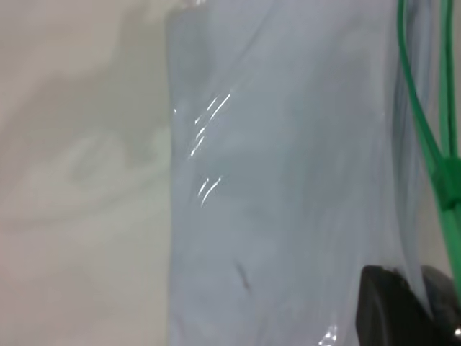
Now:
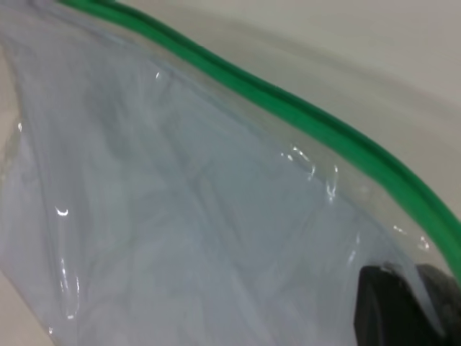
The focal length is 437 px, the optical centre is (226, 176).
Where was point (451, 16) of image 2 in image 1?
out of view
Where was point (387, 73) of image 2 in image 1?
out of view
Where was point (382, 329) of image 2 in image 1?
on the gripper
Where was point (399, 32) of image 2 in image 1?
out of view
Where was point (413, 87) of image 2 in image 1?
out of view
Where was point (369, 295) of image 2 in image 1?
on the gripper
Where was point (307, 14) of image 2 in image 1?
out of view
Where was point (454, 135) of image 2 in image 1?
out of view
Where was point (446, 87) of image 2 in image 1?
out of view
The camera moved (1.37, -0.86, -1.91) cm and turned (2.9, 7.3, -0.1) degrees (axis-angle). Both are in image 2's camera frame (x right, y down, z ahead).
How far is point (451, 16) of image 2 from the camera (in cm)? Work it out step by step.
Same point in image 1: out of view, so can't triangulate
Depth ≈ 26.0 cm
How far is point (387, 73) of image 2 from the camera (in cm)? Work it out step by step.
Same point in image 1: out of view, so can't triangulate
Depth ≈ 25.9 cm
